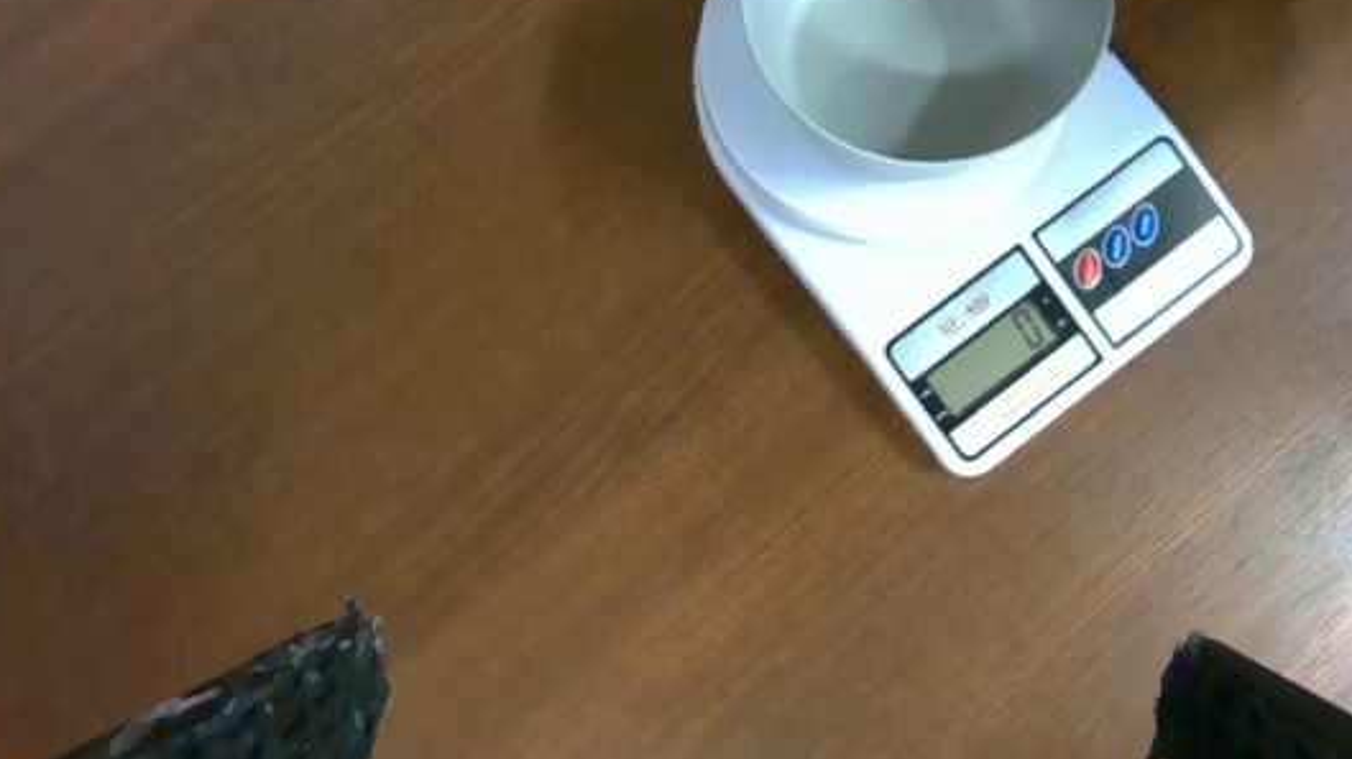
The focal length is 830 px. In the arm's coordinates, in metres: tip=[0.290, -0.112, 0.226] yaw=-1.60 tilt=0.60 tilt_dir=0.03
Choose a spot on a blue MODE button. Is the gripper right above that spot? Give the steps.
Blue MODE button: pixel (1146, 223)
Where the gripper would land: (802, 551)
Error right in the picture ≈ 0.133 m
Error up in the picture ≈ 0.129 m
Picture right, in the arm's axes = (cos(yaw), sin(yaw)) = (cos(-1.60), sin(-1.60)) = (-0.029, -1.000)
Picture up, in the arm's axes = (-sin(yaw), cos(yaw)) = (1.000, -0.029)
Move = error right × picture right + error up × picture up = 0.133 × (-0.029, -1.000) + 0.129 × (1.000, -0.029) = (0.125, -0.137) m
Goal = tip + move = (0.290, -0.112) + (0.125, -0.137) = (0.415, -0.249) m
Length of the move = √(0.125² + (-0.137)²) = 0.185 m
Lined up (within 0.02 m)? 0.185 ≥ 0.02, so no
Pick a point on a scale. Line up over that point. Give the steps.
Scale: pixel (1077, 241)
Where the gripper would land: (802, 551)
Error right in the picture ≈ 0.106 m
Error up in the picture ≈ 0.121 m
Picture right, in the arm's axes = (cos(yaw), sin(yaw)) = (cos(-1.60), sin(-1.60)) = (-0.029, -1.000)
Picture up, in the arm's axes = (-sin(yaw), cos(yaw)) = (1.000, -0.029)
Move = error right × picture right + error up × picture up = 0.106 × (-0.029, -1.000) + 0.121 × (1.000, -0.029) = (0.118, -0.110) m
Goal = tip + move = (0.290, -0.112) + (0.118, -0.110) = (0.408, -0.222) m
Length of the move = √(0.118² + (-0.110)²) = 0.161 m
Lined up before the move (within 0.02 m)? 0.161 ≥ 0.02, so no
